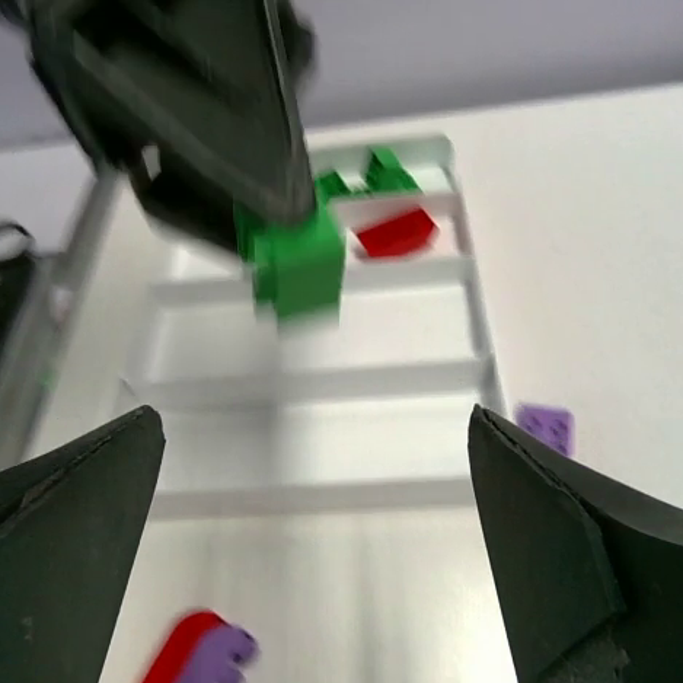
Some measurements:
If the purple lego at (x=549, y=423) were pushed sideways toward the image's middle, would it go left or right? -> left
Scanning the image like a line of English text, which would you come to first, the red lego at (x=404, y=233) or the purple lego at (x=549, y=423)? -> the red lego
If pixels are streamed from the bottom row upward, does the purple lego at (x=549, y=423) arrive before the red lego at (x=404, y=233)? -> yes
